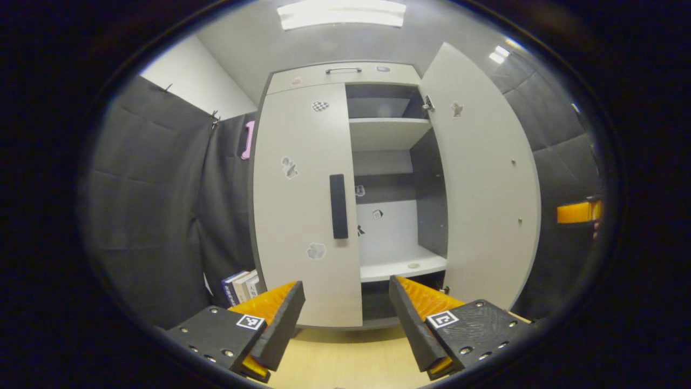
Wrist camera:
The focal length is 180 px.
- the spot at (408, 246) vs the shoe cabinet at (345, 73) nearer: shoe cabinet at (345, 73)
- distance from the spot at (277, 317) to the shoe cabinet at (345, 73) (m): 0.667
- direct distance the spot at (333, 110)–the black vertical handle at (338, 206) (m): 0.301
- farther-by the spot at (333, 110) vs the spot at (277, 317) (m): 0.349
